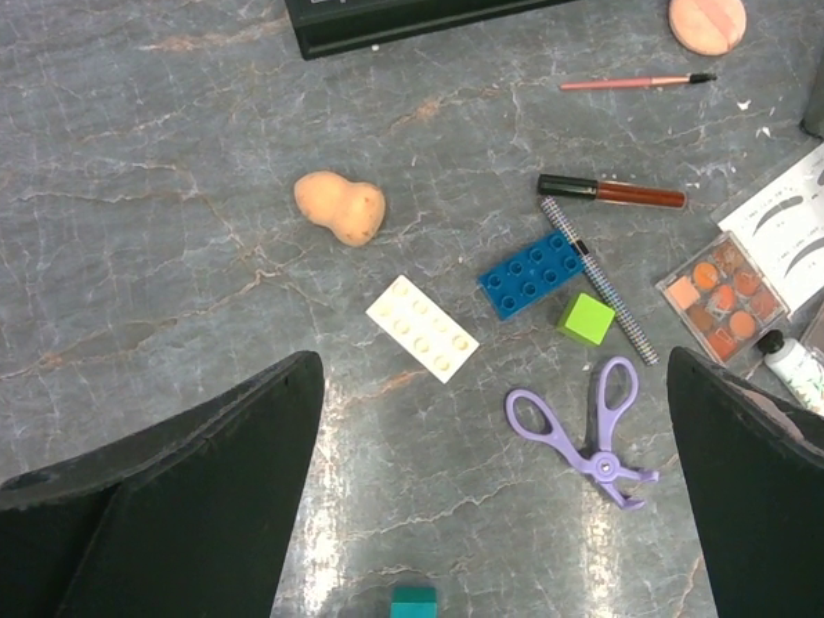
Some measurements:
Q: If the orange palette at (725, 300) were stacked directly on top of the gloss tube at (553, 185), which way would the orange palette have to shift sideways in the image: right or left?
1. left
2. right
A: 1
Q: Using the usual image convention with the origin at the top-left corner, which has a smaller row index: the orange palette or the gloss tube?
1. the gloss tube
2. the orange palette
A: 1
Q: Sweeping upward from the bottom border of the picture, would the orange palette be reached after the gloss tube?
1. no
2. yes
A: 1
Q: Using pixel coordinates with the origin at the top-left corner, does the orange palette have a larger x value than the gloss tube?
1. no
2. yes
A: 2
